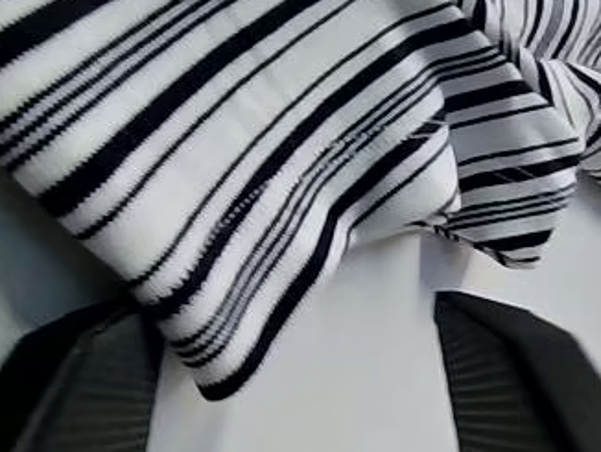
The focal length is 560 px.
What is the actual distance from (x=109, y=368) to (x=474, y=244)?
9.5 centimetres

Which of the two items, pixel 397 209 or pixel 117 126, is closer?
pixel 117 126

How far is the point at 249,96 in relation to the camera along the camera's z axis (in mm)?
93

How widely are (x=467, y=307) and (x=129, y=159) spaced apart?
2.20 inches

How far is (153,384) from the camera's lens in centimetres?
9.2

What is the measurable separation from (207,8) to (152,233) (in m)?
0.036

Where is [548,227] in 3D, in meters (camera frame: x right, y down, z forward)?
(0.059, 0.001, 0.134)

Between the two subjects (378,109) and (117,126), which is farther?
(378,109)

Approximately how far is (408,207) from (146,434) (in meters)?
0.065

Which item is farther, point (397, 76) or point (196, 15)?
point (397, 76)

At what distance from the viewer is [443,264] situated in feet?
0.512

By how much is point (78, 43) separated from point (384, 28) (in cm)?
6.0

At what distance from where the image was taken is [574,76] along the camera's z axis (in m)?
0.146

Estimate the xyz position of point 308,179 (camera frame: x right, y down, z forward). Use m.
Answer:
(0.002, -0.008, 0.101)

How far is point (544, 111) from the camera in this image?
0.126 meters

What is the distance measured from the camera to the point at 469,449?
86 millimetres

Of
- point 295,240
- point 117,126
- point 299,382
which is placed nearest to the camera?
point 117,126

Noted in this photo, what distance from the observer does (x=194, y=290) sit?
84 mm

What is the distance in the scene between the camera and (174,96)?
8.4 centimetres

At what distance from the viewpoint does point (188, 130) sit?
8.5 centimetres

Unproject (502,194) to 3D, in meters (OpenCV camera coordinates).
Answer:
(0.048, -0.007, 0.132)

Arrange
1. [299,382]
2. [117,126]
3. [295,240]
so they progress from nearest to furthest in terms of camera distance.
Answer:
[117,126] < [295,240] < [299,382]
